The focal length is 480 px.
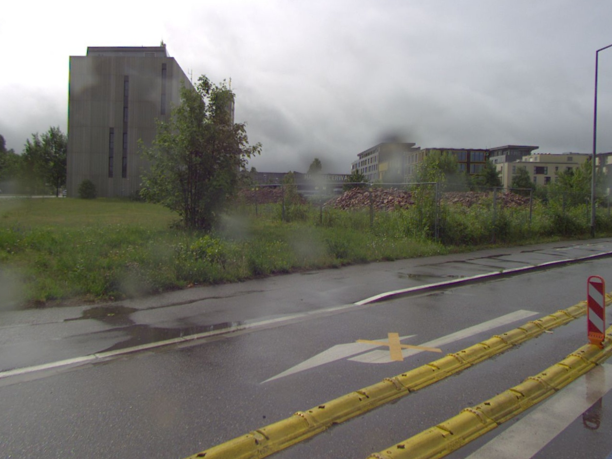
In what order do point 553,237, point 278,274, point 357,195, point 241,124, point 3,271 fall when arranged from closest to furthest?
point 3,271
point 278,274
point 241,124
point 553,237
point 357,195

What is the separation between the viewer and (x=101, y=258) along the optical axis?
8704 mm

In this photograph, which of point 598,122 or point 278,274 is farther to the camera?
point 598,122

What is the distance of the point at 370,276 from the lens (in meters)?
9.49

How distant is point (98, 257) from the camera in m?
8.55

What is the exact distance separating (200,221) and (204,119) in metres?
3.97

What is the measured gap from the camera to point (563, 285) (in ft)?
32.5

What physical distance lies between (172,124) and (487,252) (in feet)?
36.9

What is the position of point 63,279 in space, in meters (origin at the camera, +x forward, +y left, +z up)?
(7.19, 3.77, -0.77)

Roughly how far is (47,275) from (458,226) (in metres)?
12.7

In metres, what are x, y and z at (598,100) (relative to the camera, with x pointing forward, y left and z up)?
(23.39, -13.13, 5.70)

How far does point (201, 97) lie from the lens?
15803 millimetres

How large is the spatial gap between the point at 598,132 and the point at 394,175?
190ft

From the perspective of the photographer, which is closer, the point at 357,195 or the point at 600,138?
the point at 600,138

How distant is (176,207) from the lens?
1621 cm

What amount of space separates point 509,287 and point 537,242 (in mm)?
10360

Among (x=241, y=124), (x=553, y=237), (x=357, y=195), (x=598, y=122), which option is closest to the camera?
(x=241, y=124)

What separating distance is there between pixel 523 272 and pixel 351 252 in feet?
12.4

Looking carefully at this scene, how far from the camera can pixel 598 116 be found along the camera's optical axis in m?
23.5

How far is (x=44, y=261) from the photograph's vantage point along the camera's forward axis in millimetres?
8326

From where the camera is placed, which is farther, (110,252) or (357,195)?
(357,195)

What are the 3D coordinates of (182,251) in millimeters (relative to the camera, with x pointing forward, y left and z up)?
(8786, 2289, -397)

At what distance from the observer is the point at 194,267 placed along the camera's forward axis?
8.25 m
